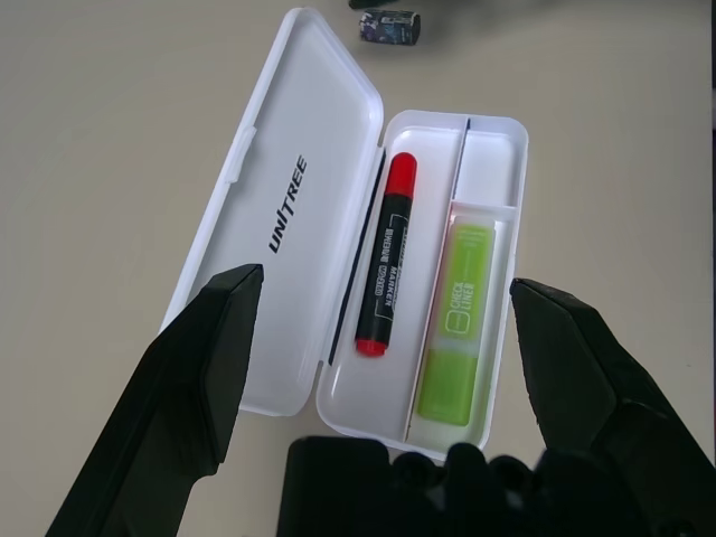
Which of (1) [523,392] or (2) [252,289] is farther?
(1) [523,392]

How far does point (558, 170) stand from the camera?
0.262m

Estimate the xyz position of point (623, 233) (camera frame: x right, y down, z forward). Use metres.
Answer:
(0.145, -0.022, 0.240)

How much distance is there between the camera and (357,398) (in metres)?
0.230

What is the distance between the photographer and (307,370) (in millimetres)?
229

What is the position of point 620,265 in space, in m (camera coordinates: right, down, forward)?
(0.139, -0.004, 0.234)

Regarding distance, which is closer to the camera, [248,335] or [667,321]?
[248,335]

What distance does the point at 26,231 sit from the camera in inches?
12.74

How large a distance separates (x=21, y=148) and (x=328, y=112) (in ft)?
0.927

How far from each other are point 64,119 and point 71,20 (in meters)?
0.126

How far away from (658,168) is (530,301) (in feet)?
0.658

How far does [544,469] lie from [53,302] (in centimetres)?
32.7

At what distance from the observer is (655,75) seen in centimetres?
27.3

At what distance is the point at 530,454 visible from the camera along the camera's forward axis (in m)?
0.208

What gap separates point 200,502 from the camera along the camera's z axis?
229 millimetres

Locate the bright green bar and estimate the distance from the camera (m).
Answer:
(457, 324), 0.228 m

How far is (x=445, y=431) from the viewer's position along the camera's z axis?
21.6 cm

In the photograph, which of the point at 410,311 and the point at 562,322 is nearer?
the point at 562,322
